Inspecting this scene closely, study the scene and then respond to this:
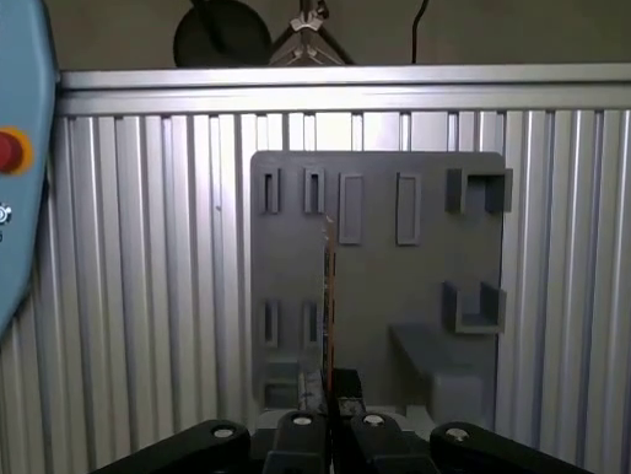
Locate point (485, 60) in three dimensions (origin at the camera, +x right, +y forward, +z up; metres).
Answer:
(0.429, 1.247, 0.445)

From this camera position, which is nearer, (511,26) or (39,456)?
(39,456)

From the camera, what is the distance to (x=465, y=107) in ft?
1.320

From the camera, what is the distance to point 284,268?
40.3 cm

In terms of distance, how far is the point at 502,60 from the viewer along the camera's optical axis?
1250mm

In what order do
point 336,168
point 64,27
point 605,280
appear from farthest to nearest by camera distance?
point 64,27, point 605,280, point 336,168

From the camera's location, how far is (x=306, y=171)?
376mm

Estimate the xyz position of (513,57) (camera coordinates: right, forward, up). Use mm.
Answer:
(500, 1249, 454)

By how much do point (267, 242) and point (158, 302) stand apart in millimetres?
108

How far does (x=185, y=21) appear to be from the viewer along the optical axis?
1.133m

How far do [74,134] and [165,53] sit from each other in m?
0.936

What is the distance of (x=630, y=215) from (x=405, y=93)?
213 mm

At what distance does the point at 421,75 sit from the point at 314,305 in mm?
206

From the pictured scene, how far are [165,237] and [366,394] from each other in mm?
218

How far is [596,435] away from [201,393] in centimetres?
34.7

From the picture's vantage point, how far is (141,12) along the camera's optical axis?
1.217m

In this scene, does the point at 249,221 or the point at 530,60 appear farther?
the point at 530,60

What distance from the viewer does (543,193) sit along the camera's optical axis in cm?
41.1

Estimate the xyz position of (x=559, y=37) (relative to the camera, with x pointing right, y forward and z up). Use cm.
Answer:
(61.2, 124.7, 50.2)

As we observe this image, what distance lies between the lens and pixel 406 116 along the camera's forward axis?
1.326 ft

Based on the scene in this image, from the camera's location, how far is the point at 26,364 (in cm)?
41.1

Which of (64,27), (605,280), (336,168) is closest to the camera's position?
(336,168)

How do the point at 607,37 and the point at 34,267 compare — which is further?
the point at 607,37
